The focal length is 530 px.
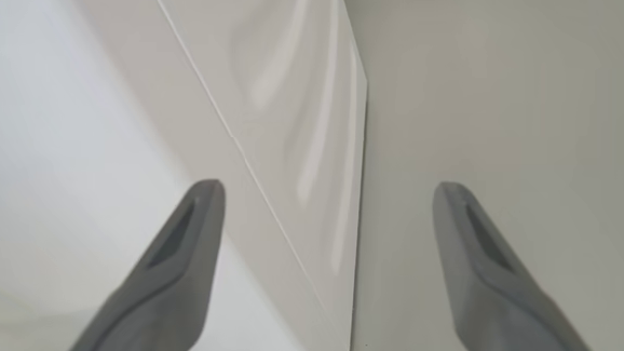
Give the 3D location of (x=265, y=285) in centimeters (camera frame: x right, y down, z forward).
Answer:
(-2.9, 6.5, 31.7)

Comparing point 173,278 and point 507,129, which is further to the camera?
point 507,129

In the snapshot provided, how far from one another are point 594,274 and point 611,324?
0.05 metres

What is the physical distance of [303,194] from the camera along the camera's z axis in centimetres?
40.8

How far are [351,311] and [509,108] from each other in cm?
33.7

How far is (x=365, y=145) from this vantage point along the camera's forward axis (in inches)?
26.93

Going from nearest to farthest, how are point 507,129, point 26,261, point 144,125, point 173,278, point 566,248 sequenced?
1. point 173,278
2. point 144,125
3. point 26,261
4. point 566,248
5. point 507,129

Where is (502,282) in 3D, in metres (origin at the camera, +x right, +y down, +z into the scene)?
(0.029, 0.016, 0.083)

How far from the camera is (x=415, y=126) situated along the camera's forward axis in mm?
678

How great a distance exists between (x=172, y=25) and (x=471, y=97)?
1.707 feet

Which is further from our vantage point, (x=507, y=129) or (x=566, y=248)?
(x=507, y=129)

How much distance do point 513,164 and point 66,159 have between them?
0.48 m

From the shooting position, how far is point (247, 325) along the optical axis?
342 mm

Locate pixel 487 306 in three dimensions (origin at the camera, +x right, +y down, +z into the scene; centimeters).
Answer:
(2.7, 2.0, 8.3)

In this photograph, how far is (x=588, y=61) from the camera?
2.208ft

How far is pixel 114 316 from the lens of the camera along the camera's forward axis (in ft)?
0.25

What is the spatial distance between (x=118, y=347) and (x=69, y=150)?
0.618 feet

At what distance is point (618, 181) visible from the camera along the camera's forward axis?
1.752 feet

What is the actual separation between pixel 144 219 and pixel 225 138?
6.0 centimetres

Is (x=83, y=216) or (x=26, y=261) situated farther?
(x=26, y=261)

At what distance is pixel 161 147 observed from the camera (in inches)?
9.17

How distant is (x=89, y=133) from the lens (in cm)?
22.8

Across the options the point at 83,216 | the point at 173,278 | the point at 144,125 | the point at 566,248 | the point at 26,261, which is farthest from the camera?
the point at 566,248
